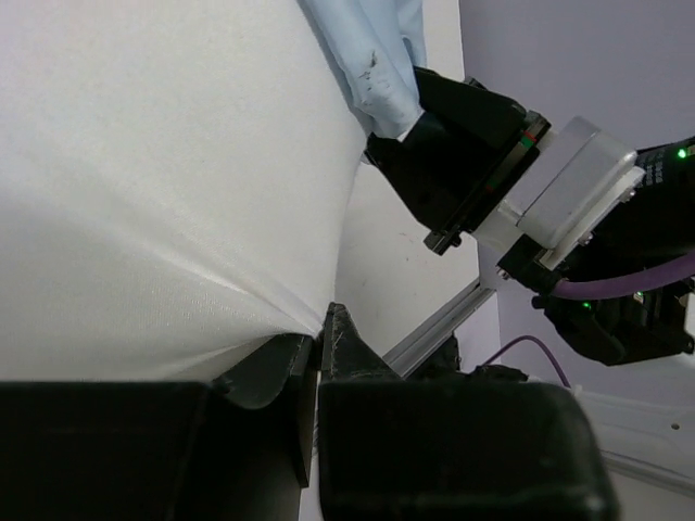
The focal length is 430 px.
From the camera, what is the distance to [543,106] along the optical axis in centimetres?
67.5

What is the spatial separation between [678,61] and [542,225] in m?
0.599

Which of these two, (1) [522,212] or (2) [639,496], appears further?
(2) [639,496]

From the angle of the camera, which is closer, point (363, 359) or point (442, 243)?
point (363, 359)

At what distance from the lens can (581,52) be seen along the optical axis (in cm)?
62.2

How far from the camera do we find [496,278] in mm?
815

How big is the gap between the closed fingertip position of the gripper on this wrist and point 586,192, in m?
0.108

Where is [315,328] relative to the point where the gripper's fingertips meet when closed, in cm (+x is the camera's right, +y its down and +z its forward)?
(-0.1, 0.1, -3.4)

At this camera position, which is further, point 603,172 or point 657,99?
point 657,99

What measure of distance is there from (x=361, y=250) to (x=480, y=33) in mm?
462

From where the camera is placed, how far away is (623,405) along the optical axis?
446 mm

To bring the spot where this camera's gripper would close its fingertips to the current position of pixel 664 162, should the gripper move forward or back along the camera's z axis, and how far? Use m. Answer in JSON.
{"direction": "forward", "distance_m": 0.047}

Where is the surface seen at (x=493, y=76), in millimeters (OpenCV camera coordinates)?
(257, -313, 704)

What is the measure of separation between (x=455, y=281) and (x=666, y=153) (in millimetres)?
505

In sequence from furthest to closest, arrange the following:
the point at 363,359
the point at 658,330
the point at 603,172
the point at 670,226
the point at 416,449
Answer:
the point at 658,330
the point at 670,226
the point at 603,172
the point at 363,359
the point at 416,449

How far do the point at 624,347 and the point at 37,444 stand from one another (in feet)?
1.086

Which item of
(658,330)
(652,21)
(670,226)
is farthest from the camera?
(652,21)

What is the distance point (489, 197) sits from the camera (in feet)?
0.653

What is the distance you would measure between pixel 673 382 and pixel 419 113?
11.39 inches

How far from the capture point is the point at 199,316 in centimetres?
10.1

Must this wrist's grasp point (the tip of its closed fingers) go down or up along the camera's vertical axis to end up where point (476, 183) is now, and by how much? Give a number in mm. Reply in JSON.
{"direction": "up", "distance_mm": 54}

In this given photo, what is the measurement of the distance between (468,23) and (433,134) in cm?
61.5

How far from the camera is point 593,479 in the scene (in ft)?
0.098

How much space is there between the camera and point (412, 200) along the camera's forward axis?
21.4cm

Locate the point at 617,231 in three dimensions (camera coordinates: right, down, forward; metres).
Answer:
(0.138, -0.016, 0.209)

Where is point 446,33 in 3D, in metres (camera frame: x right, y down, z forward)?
(0.158, -0.341, 0.623)

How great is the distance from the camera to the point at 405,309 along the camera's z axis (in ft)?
1.916
